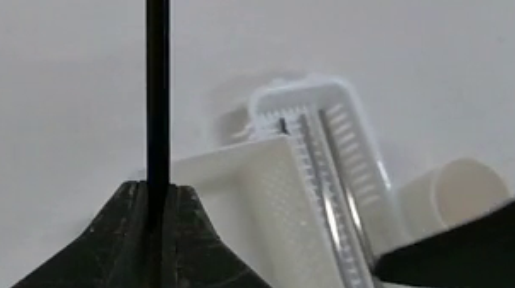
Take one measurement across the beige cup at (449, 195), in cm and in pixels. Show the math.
Real size ~ 8.4 cm
Edges: (402, 216), (496, 175)
Size in pixels = sqrt((496 - 402)**2 + (216 - 175)**2) = 103 px
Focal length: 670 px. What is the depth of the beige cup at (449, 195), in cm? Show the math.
Distance from the camera = focal length * real size / size in pixels = 670 * 8.4 / 103 = 54.6 cm
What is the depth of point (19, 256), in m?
0.499
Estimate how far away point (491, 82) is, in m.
0.680
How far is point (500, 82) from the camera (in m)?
0.683
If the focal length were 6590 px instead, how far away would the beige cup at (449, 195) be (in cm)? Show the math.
Distance from the camera = focal length * real size / size in pixels = 6590 * 8.4 / 103 = 537.4 cm
